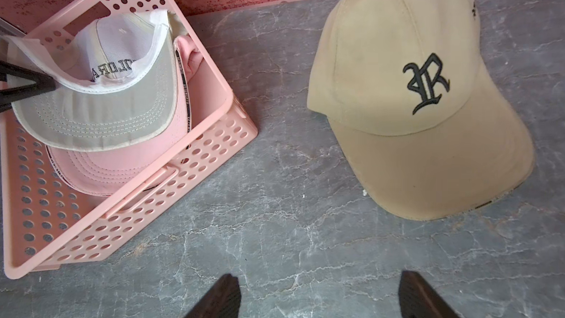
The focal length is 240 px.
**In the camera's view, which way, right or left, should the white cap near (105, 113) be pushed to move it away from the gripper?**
left

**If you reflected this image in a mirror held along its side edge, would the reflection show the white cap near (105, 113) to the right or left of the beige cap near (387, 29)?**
right

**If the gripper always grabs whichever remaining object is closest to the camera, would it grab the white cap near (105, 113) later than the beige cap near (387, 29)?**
yes

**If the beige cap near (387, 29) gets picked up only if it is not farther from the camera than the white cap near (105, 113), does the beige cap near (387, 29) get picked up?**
yes

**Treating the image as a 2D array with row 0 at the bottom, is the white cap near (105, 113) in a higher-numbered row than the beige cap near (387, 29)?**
no

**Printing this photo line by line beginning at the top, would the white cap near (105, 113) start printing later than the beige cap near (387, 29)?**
yes

